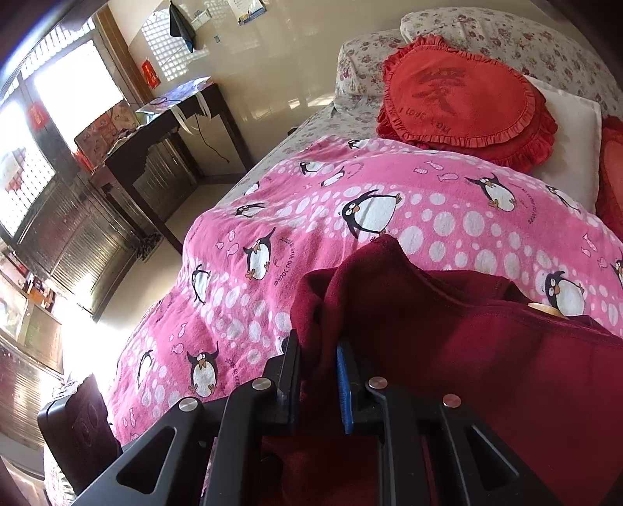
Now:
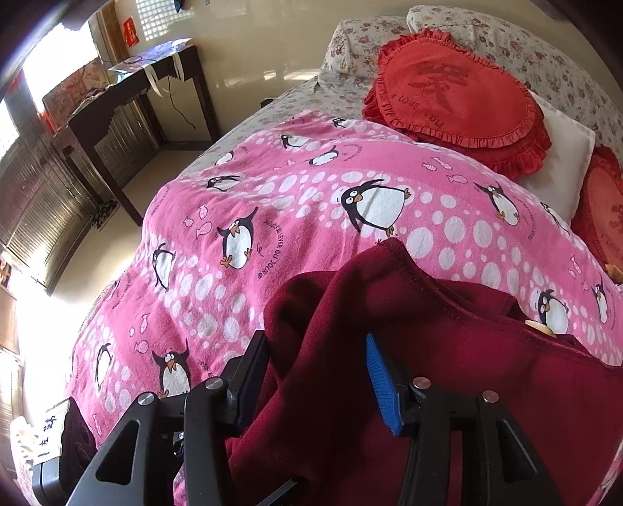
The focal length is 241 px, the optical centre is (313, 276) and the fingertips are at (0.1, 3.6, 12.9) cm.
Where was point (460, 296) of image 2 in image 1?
[449, 285]
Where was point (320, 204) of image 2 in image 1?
[326, 219]
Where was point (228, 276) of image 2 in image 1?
[252, 287]
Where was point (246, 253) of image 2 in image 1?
[265, 266]
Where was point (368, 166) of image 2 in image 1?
[366, 180]
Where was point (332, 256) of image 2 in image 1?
[334, 261]
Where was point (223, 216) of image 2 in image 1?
[248, 238]
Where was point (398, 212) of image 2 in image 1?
[390, 216]
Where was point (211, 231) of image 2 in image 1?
[238, 251]
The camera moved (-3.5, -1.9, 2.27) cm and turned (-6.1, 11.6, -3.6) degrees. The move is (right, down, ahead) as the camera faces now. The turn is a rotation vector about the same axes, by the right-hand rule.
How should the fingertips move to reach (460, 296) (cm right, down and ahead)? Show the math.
Same point in image 1: (449, 285)
Lens distortion: too large to triangulate
Depth ~ 12.7 cm
Right of the camera ~ 9.0 cm
Down from the camera ~ 1.2 cm
From the fingertips = (right, down, depth) - fingertips = (9.0, 1.2, 12.7) - (0.1, 3.6, 12.9) = (8.9, -2.4, -0.2) cm
Would the fingertips close on that exact spot? no
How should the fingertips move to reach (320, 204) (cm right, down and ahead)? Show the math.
Same point in image 1: (326, 219)
Lens distortion: small
Without the rotation = (326, 219) rotated by (6.1, -11.6, 3.6) degrees = (281, 190)
Parallax in x = 281 - 320 = -39 px
Pixels from centre = 281 - 313 = -32 px
Depth = (focal length * move right - pixels from centre * move ahead) / parallax = (241 * (-3.5) - (-32) * 2.27) / (-39) = (-843.5 - (-72.64)) / (-39) = -770.86 / (-39) = 19.8 cm
Right of the camera ~ 0.6 cm
Down from the camera ~ -6.1 cm
From the fingertips = (right, down, depth) - fingertips = (0.6, -6.1, 19.8) - (0.1, 3.6, 12.9) = (0.5, -9.7, 6.9) cm
Would the fingertips close on that exact spot? no
